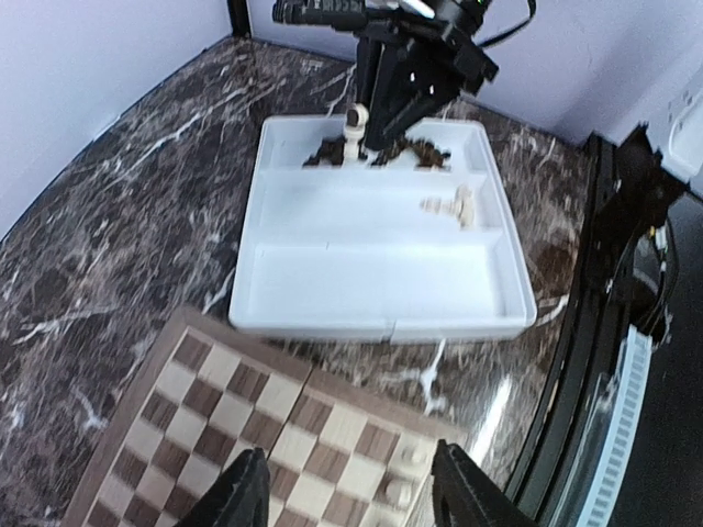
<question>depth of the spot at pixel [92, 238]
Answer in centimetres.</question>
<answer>approximately 40.4 cm</answer>
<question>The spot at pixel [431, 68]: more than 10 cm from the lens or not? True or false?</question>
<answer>true</answer>
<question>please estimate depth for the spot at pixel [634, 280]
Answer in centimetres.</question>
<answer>approximately 36.6 cm</answer>
